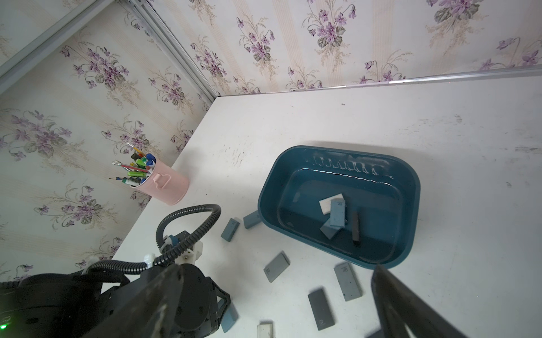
**Horizontal direction for moving the small blue eraser seen at [232, 226] to the black eraser seen at [317, 297]? (left/right)
Answer in JSON.**
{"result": "right"}

**left or right: which way does the pale eraser seen at [326, 202] go to reach the small blue eraser seen at [232, 226]? Answer in JSON.**
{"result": "left"}

**Should the gripper move up or down in the image if it needs to get closer to the black eraser seen at [317, 297]? Answer in JSON.**
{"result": "down"}

